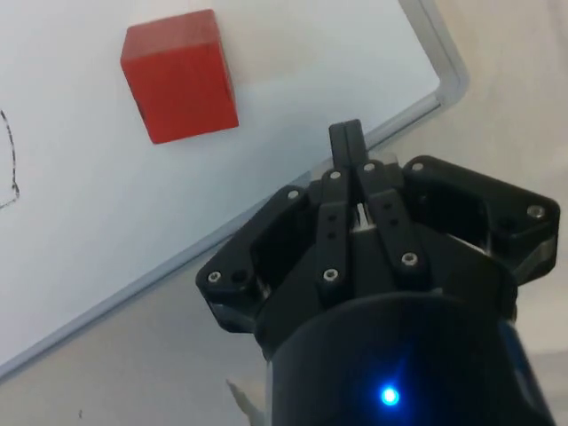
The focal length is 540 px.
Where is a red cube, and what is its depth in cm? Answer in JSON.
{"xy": [179, 74], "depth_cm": 27.3}
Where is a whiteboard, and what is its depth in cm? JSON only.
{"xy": [81, 240], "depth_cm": 39.6}
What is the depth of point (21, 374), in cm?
49.1
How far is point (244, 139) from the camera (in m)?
0.359
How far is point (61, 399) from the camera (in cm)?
52.2
